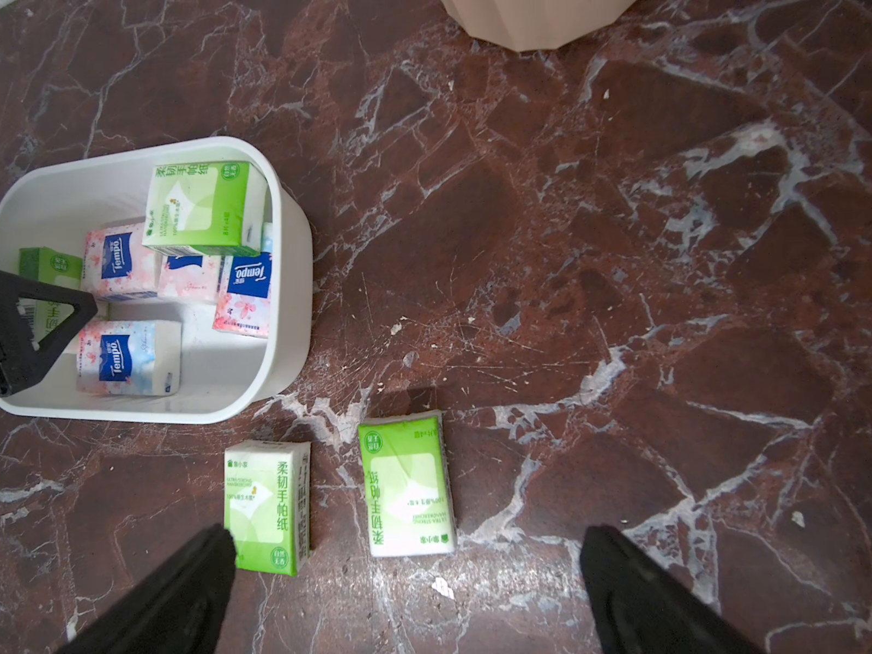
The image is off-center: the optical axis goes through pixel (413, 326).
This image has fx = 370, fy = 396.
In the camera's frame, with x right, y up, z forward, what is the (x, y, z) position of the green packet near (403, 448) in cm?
(-0.2, -6.7, 22.0)
